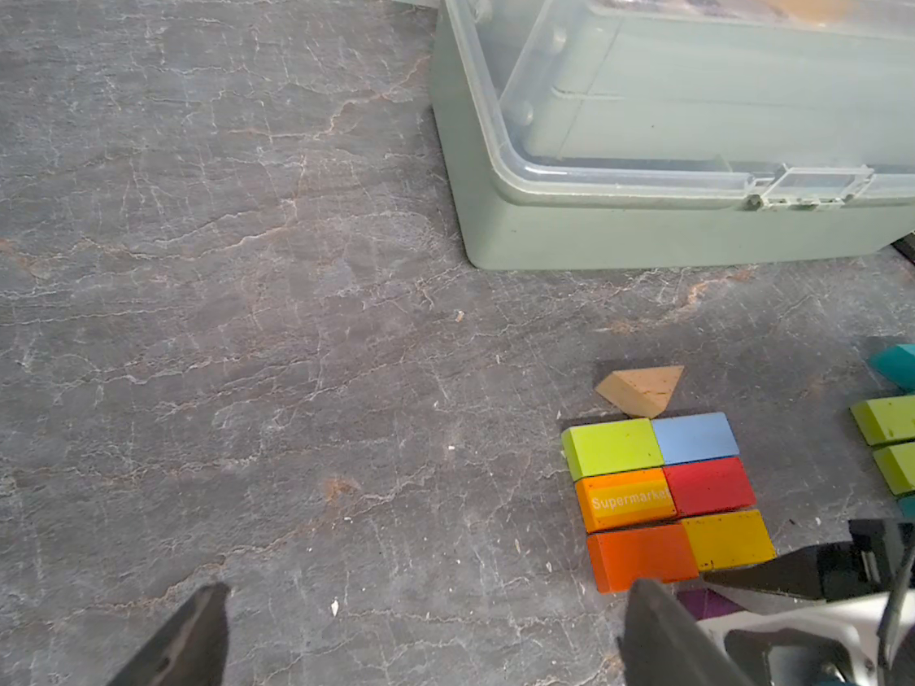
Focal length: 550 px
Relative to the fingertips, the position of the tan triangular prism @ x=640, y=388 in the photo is higher.
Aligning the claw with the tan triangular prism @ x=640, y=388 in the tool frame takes 14.7 cm right and 12.0 cm down.
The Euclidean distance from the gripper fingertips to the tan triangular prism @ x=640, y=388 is 30.9 cm.
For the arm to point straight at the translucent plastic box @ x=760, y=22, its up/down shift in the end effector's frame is 8.7 cm up.
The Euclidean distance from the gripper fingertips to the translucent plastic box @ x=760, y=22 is 30.5 cm.
